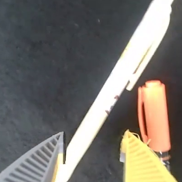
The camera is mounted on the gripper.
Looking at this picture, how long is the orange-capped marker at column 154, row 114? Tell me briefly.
close to 50 millimetres
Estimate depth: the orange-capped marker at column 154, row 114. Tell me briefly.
I'd estimate 132 millimetres.
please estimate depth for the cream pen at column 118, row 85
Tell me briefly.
Depth: 134 millimetres.
